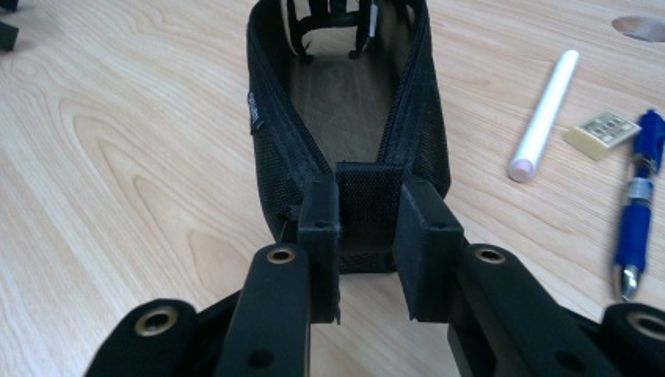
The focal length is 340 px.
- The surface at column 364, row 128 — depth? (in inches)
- 8.9 inches.
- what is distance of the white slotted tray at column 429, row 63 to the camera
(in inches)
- Not in frame.
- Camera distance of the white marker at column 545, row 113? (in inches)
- 8.5 inches.
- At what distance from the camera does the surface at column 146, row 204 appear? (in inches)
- 7.5 inches.
